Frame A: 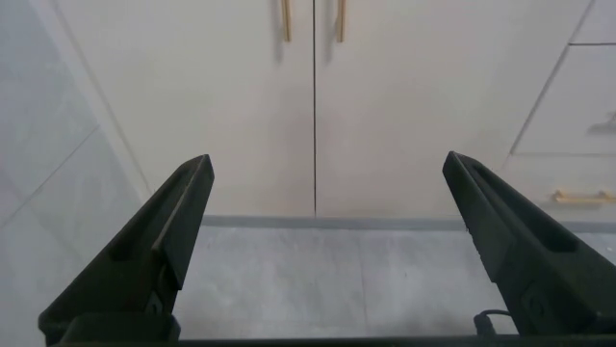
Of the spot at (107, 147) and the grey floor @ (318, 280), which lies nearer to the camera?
The spot at (107, 147)

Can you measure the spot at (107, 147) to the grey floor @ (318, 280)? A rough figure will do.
62 cm

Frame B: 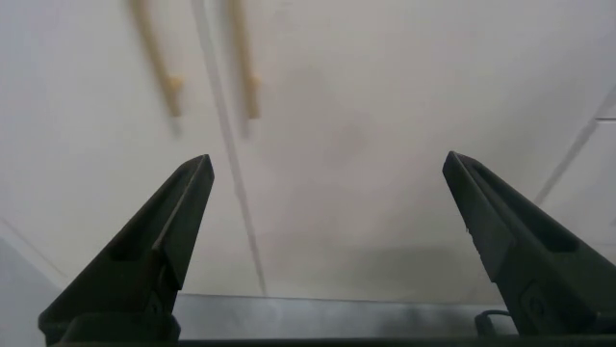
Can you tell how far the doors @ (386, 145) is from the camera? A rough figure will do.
37 cm

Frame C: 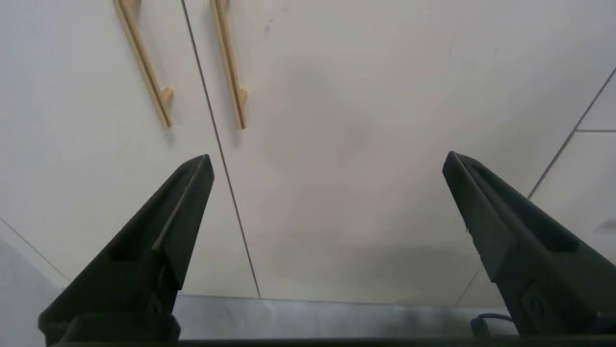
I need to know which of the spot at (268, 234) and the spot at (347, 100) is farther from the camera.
The spot at (268, 234)

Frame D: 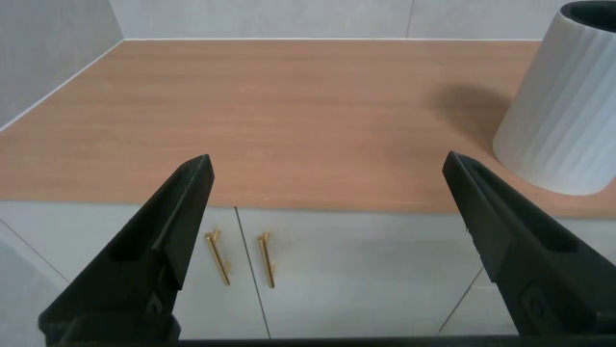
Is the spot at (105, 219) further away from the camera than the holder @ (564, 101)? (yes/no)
Yes

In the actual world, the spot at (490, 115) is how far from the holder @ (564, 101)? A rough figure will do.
22 cm

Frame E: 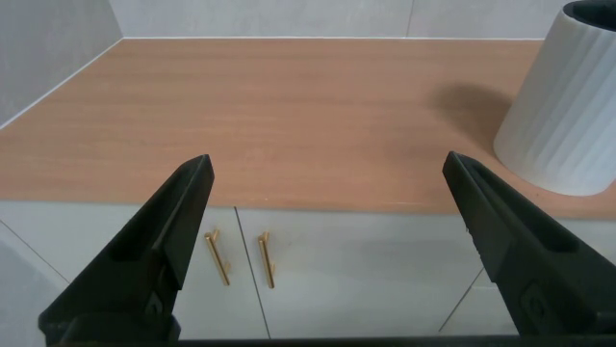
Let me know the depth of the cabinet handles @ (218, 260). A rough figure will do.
53 cm

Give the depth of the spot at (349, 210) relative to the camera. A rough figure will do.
45 cm

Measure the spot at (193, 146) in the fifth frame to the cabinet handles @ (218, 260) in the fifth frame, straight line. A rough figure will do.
19 cm

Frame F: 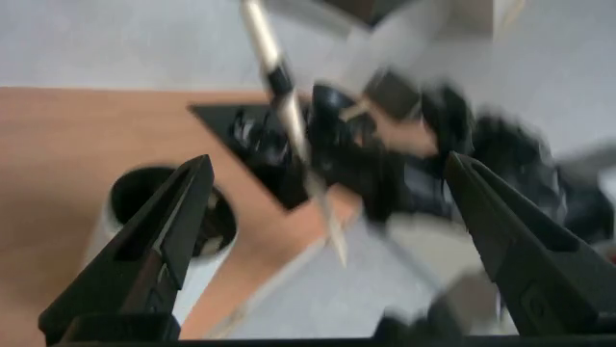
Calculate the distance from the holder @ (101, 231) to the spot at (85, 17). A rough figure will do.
52 cm

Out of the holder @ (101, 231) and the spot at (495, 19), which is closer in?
The holder @ (101, 231)

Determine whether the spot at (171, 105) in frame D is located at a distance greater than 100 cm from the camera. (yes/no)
No

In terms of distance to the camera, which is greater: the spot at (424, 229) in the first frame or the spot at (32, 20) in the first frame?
The spot at (424, 229) in the first frame

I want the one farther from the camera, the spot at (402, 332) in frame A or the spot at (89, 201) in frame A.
The spot at (402, 332) in frame A

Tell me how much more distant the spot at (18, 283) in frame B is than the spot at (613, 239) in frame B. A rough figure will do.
13 cm

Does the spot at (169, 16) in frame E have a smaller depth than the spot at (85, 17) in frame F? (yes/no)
No

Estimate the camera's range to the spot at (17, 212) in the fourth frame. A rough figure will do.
50 cm

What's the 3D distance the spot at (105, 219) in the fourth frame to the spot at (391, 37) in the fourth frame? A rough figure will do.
82 cm

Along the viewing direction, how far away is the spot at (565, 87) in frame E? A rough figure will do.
37 cm

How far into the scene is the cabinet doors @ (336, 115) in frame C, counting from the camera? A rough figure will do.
35 cm

